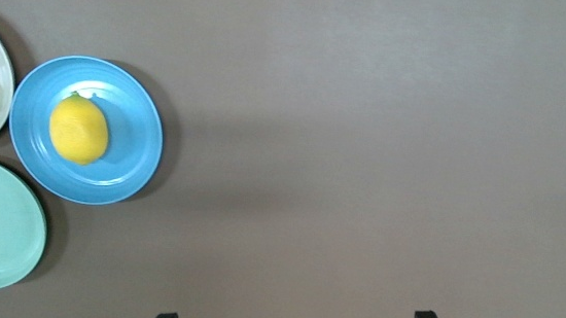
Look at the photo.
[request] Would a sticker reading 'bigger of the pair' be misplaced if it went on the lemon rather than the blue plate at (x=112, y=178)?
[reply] yes
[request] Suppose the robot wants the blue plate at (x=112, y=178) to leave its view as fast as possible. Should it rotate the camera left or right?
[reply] right
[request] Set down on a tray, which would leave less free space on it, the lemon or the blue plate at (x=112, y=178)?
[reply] the blue plate
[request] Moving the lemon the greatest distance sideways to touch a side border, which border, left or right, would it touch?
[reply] right
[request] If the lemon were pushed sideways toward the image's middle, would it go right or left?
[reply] right
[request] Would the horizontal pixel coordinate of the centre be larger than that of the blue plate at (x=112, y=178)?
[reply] yes
